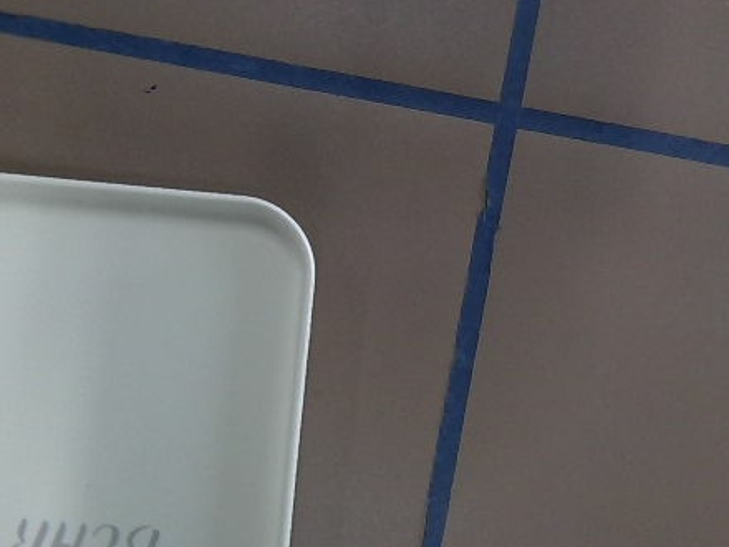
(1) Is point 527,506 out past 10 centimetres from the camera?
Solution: Yes.
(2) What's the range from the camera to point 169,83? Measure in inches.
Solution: 13.7
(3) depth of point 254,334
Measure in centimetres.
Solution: 34.6
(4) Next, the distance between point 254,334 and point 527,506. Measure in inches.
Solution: 5.8
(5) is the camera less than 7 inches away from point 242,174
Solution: No.
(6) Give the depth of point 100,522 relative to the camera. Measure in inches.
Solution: 13.7
